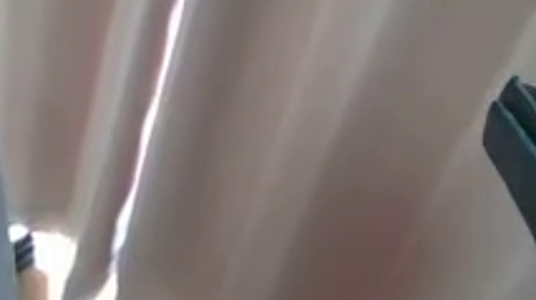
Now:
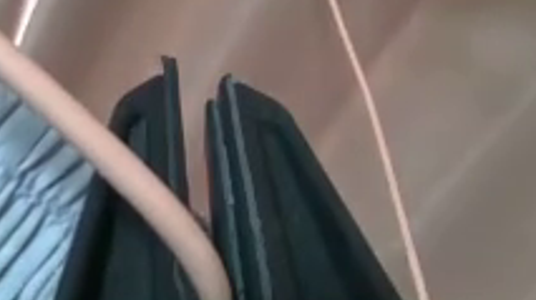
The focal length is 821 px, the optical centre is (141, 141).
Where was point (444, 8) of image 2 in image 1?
out of view
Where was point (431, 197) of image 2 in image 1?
out of view
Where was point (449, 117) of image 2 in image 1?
out of view
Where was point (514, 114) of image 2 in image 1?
out of view
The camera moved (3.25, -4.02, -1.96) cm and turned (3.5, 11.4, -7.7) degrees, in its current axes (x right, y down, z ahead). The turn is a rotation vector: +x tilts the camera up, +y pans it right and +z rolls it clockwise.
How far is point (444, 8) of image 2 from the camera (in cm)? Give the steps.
Same point in image 1: out of view, so can't triangulate
Depth ~ 56.4 cm
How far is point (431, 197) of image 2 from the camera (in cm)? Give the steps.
Same point in image 1: out of view, so can't triangulate
Depth ~ 62.3 cm
